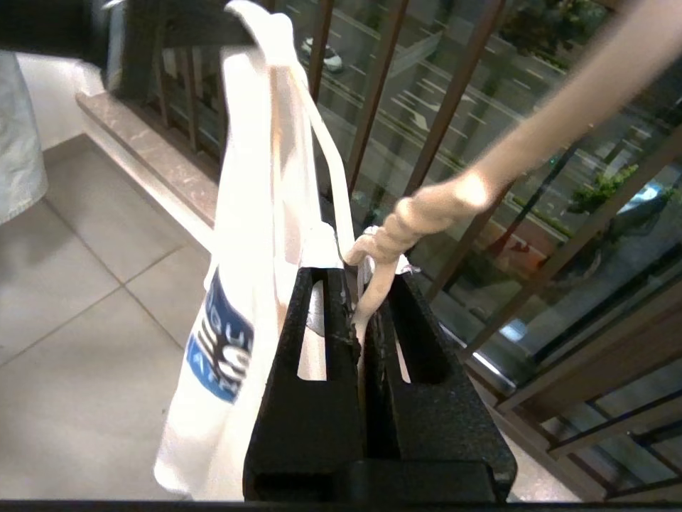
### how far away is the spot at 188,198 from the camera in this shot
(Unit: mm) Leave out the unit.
1256

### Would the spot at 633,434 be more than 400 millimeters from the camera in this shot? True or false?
true

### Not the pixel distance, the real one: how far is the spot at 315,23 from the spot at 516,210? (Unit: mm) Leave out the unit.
449

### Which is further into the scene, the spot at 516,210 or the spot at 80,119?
spot at 80,119

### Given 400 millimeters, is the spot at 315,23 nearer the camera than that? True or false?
false

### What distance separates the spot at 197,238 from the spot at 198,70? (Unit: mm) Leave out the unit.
512

